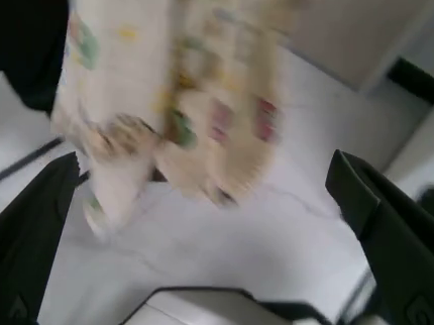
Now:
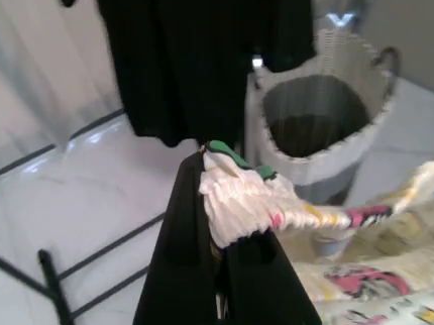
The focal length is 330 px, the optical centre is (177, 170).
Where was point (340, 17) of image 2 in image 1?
out of view
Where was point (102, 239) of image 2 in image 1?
out of view
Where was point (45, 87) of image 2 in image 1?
out of view
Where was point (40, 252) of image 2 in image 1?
out of view
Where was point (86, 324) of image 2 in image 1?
out of view
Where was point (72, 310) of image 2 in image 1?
out of view
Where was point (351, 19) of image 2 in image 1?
out of view
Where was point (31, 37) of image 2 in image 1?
out of view
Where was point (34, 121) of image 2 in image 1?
out of view
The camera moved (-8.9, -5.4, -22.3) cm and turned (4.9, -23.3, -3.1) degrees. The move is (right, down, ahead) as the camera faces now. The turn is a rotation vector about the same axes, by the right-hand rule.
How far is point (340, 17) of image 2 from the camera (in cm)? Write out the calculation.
In image 1: out of view, so can't triangulate
Estimated depth ≈ 174.2 cm
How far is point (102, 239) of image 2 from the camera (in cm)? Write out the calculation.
In image 1: out of view, so can't triangulate
Estimated depth ≈ 116.0 cm
